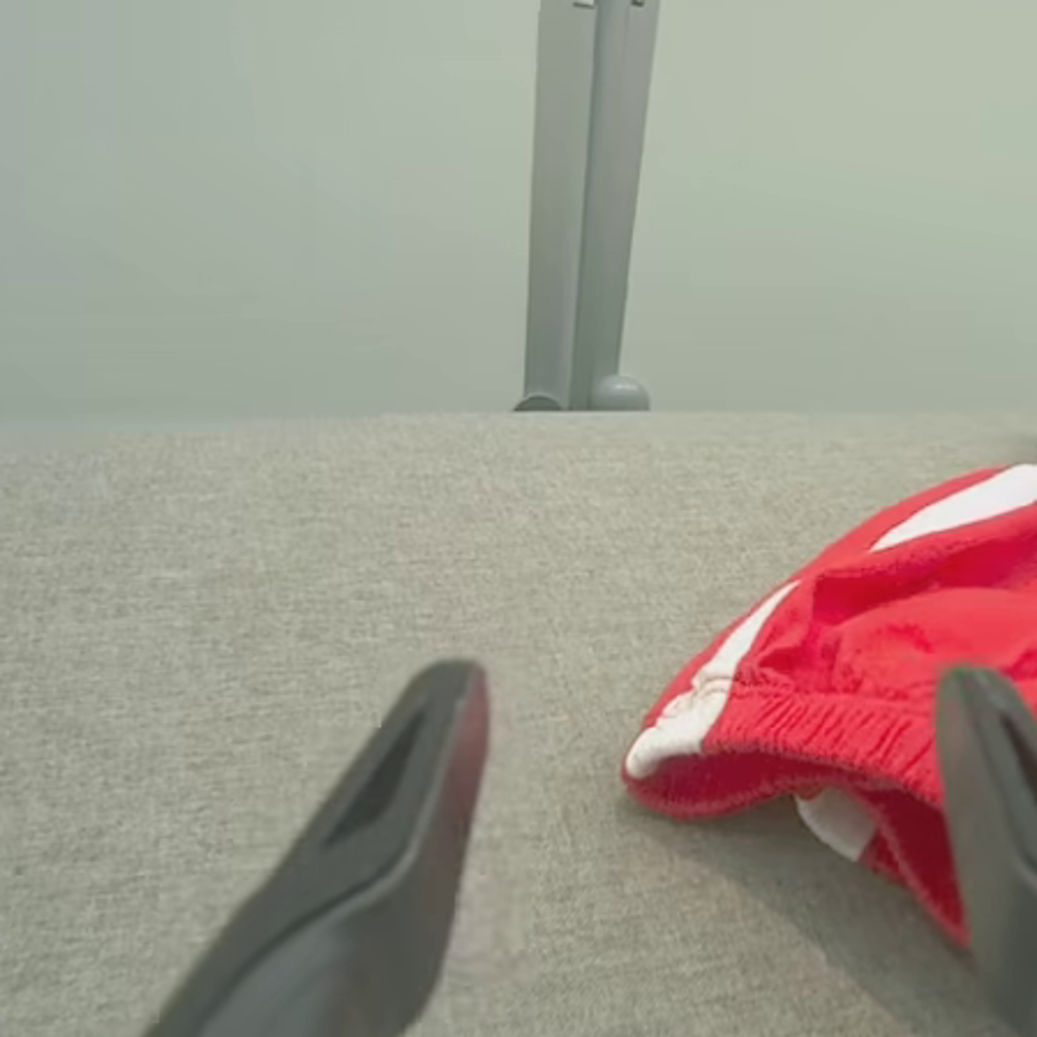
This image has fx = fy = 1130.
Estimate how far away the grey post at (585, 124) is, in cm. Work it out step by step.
True size ≈ 6.7 cm
Endpoints: (535, 122), (646, 128)
Size in pixels = √((646 - 535)² + (128 - 122)²) = 111 px
Distance = focal length × true size / size in pixels = 1130 × 6.7 / 111 = 68.2 cm
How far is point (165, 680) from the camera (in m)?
0.253
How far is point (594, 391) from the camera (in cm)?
76.5
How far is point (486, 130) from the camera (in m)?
0.643
